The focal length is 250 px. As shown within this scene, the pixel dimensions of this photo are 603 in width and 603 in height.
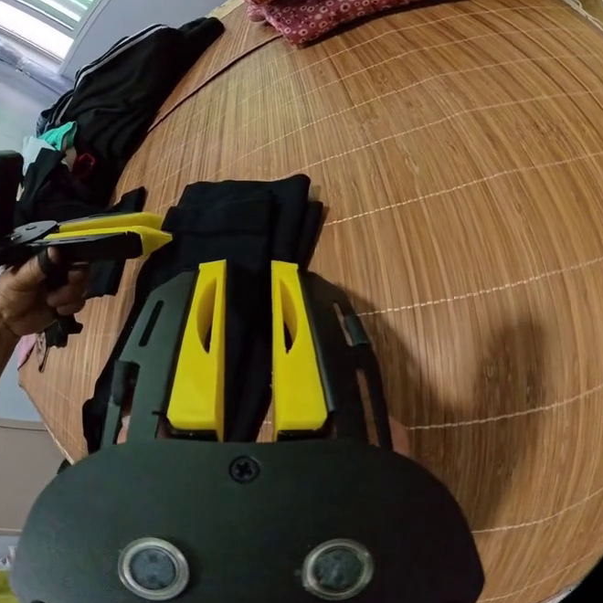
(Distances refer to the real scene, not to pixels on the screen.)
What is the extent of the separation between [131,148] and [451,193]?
0.741m

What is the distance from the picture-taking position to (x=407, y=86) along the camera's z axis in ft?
0.636

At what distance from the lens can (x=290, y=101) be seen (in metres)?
0.263

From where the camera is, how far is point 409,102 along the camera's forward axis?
19.1 centimetres

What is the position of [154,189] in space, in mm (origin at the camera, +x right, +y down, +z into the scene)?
(-264, -206, 382)

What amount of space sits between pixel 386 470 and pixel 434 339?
121 mm

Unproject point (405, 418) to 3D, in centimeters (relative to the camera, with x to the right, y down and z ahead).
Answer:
(6.8, 7.4, 15.0)

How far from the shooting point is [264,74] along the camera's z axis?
30.6 cm

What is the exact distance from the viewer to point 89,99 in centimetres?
41.4

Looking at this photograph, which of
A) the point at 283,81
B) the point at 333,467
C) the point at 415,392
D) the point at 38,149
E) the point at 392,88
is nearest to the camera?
the point at 333,467

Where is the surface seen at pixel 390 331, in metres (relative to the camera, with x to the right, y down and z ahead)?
(0.060, 0.020, 0.168)

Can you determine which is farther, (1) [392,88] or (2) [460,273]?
(1) [392,88]

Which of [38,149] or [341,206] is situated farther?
[38,149]

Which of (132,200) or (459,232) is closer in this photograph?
(459,232)

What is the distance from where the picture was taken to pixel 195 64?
0.501 m

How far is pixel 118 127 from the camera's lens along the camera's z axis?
45.7 centimetres

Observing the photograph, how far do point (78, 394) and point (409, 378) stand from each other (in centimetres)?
58.3

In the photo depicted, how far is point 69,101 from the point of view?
416mm

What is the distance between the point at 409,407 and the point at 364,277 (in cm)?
9.4

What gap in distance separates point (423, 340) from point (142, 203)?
491 millimetres

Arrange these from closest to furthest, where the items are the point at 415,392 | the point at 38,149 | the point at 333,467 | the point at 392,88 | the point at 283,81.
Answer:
the point at 333,467 → the point at 415,392 → the point at 392,88 → the point at 283,81 → the point at 38,149

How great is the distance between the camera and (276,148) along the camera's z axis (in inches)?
10.02

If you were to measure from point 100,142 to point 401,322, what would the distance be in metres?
0.800
